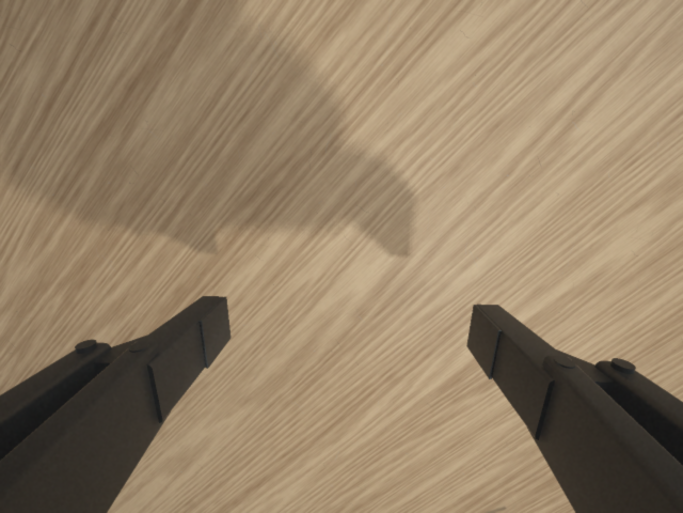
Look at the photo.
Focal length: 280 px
- distant one of the spot at [149, 156], the spot at [174, 422]: the spot at [174, 422]
- the spot at [383, 448] depth estimate: 222 mm
- the spot at [343, 404] distance to camera: 210 mm
- farther target (the spot at [258, 461], the spot at [181, 199]): the spot at [258, 461]
- the spot at [456, 290] depth (from camera): 181 mm
